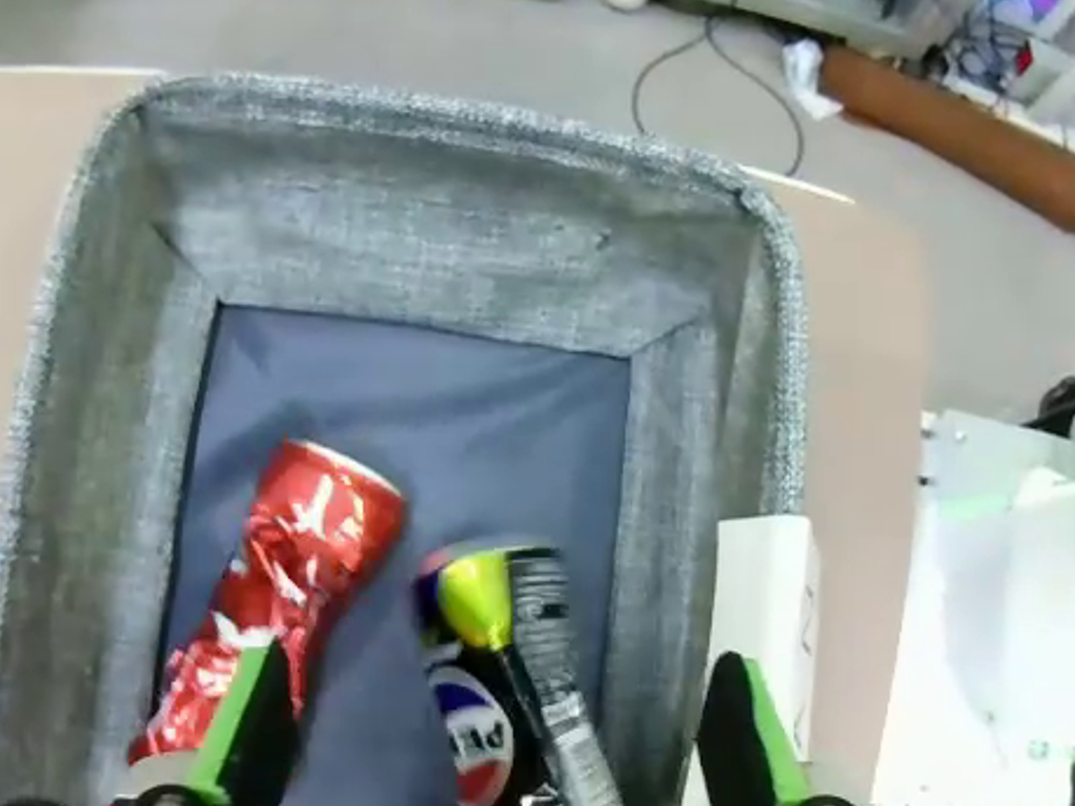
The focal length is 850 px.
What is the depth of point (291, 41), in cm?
131.9
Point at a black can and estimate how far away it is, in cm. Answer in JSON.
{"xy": [521, 713], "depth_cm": 25.4}
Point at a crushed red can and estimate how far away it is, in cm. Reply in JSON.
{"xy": [277, 593], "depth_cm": 26.1}
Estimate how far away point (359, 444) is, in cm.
31.8
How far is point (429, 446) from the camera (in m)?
0.319
